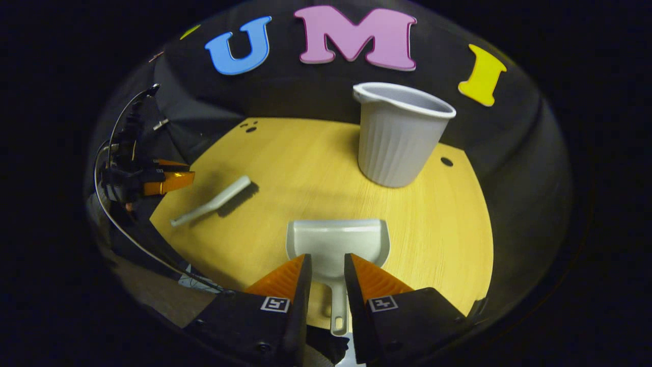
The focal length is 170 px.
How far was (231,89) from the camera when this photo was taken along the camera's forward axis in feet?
1.645

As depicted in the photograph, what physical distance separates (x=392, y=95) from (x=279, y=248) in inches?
19.42

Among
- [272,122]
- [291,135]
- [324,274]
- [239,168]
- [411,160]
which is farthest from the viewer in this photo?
[272,122]

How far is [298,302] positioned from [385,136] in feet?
0.981

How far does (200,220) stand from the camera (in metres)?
0.328

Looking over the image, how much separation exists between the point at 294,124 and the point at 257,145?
0.194 meters

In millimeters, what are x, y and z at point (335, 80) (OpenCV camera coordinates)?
(27, -399, 428)

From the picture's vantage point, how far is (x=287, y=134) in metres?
0.566

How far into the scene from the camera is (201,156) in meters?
0.521

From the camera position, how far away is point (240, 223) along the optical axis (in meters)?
0.329

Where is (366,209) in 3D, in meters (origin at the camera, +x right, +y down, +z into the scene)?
(0.087, 0.054, 0.348)

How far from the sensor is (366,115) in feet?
0.913

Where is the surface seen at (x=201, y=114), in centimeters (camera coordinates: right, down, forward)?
(-62.4, -40.9, 54.7)

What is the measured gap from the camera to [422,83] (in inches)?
13.22

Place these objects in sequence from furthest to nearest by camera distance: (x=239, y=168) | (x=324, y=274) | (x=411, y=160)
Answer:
(x=239, y=168) → (x=411, y=160) → (x=324, y=274)

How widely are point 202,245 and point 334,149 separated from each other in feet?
1.593

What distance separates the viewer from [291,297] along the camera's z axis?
0.249ft

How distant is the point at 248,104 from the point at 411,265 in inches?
34.35

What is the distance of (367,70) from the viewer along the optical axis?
1.192 ft

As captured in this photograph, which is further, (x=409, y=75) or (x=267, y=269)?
(x=409, y=75)

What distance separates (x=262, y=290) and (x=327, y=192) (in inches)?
12.35

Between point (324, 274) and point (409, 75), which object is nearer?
point (324, 274)
